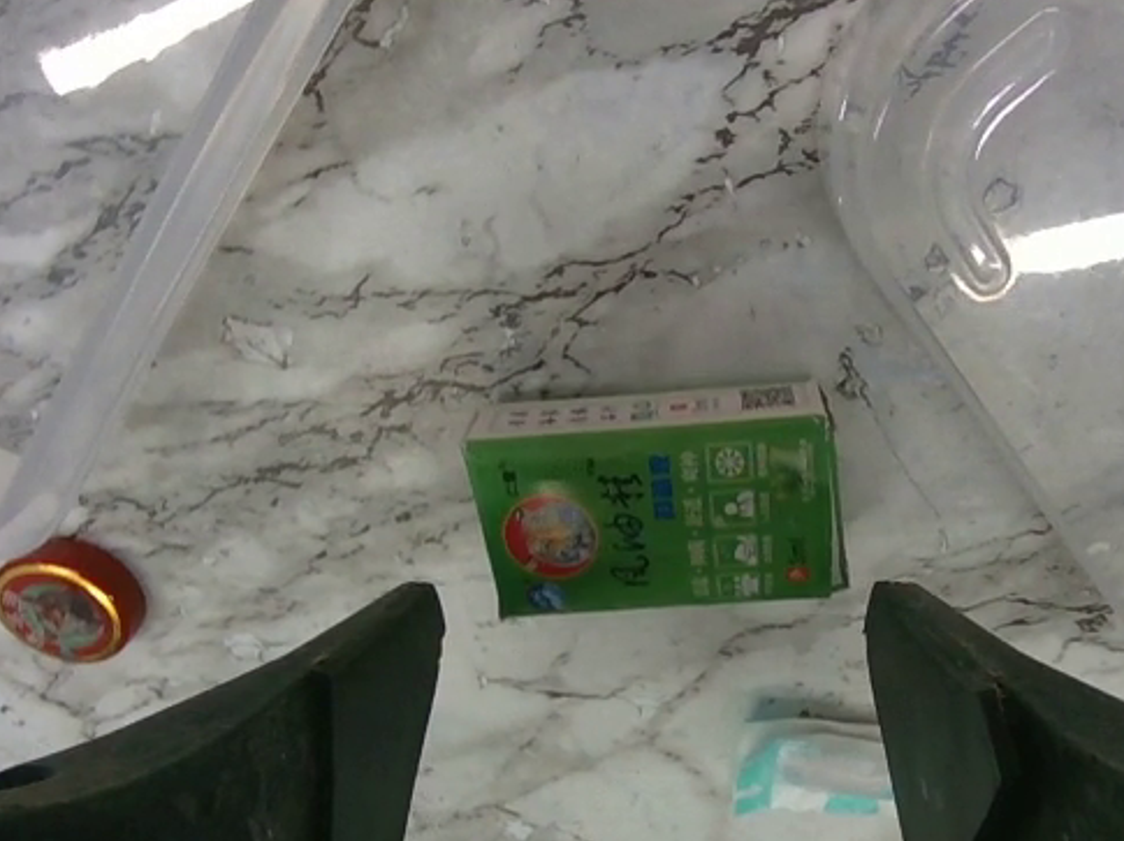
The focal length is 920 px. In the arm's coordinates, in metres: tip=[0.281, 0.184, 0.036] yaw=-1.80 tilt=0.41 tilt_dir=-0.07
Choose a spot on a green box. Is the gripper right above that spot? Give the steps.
Green box: at (677, 496)
Spot straight below the gripper: (653, 600)
Error right in the picture ~ 0.004 m
Error up in the picture ~ 0.018 m
Picture right, in the arm's axes = (cos(yaw), sin(yaw)) = (cos(-1.80), sin(-1.80)) = (-0.227, -0.974)
Picture up, in the arm's axes = (-sin(yaw), cos(yaw)) = (0.974, -0.227)
Move = error right * picture right + error up * picture up = 0.004 * (-0.227, -0.974) + 0.018 * (0.974, -0.227) = (0.017, -0.008) m
Target = tip + move = (0.281, 0.184) + (0.017, -0.008) = (0.298, 0.176) m
Distance to move = sqrt(0.017**2 + (-0.008)**2) = 0.019 m
Lined up (within 0.02 m)? 0.019 < 0.02, so yes
